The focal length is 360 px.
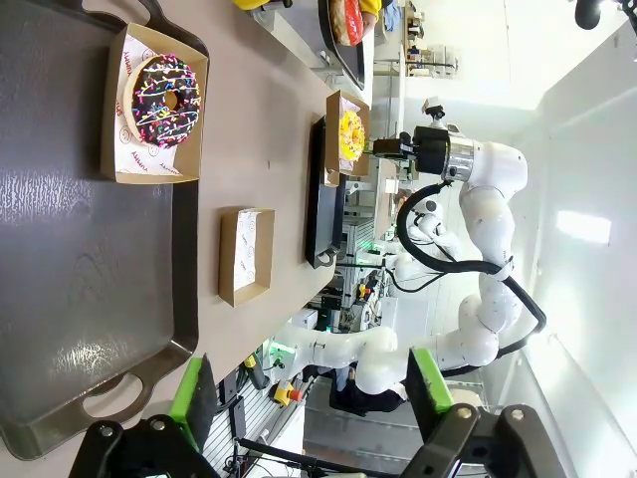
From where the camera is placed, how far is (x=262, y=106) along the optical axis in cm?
58.3

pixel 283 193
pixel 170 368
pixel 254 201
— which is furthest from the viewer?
pixel 283 193

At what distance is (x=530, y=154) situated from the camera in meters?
3.952

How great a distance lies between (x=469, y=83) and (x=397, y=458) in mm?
4638

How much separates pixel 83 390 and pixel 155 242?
181 mm

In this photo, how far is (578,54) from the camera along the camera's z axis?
9.235 feet

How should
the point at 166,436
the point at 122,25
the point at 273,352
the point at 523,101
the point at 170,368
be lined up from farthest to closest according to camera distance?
the point at 523,101 → the point at 273,352 → the point at 170,368 → the point at 122,25 → the point at 166,436

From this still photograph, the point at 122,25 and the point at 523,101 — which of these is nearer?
the point at 122,25

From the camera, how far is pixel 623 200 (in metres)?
1.896

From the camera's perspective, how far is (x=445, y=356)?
0.852 m

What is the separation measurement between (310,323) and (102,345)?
2285mm

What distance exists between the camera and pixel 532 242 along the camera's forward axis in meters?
3.839

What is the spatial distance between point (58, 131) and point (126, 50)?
3.91 inches

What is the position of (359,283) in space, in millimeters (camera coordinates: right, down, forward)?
(327, 308, 2783)

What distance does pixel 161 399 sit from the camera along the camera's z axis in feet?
1.320

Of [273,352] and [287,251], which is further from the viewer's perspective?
[273,352]

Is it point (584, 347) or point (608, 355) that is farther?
point (584, 347)

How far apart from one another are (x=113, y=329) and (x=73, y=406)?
9.3 centimetres

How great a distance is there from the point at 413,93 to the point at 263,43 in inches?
166.85

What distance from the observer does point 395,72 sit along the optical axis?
391.1cm

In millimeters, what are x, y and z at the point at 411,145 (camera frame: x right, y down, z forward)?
(168, -176, 617)

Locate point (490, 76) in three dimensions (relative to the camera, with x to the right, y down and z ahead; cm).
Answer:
(219.7, -213.4, 388.7)

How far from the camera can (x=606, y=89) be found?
203.0 centimetres
